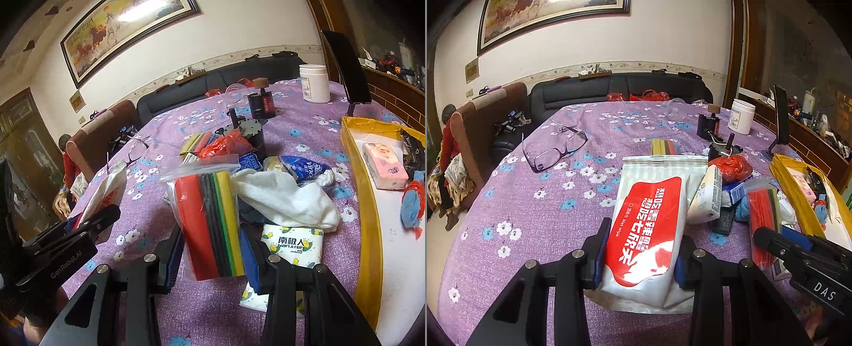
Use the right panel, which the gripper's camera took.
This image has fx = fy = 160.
- the white wet-wipe pack @ x=647, y=212 depth: 10.0 cm
- Euclidean the white wet-wipe pack @ x=647, y=212–the red plastic bag @ x=732, y=164: 15.2 cm
- the purple flowered tablecloth @ x=533, y=208 depth (from camera): 19.3 cm
- depth of the spot at x=702, y=211: 16.1 cm
- depth at the red plastic bag @ x=732, y=164: 18.8 cm
- the sofa @ x=617, y=87 range from camera: 129.6 cm
- the spot at x=728, y=58 vs the spot at x=770, y=176 nearer camera: the spot at x=770, y=176
- the spot at x=683, y=237 observed depth: 9.4 cm
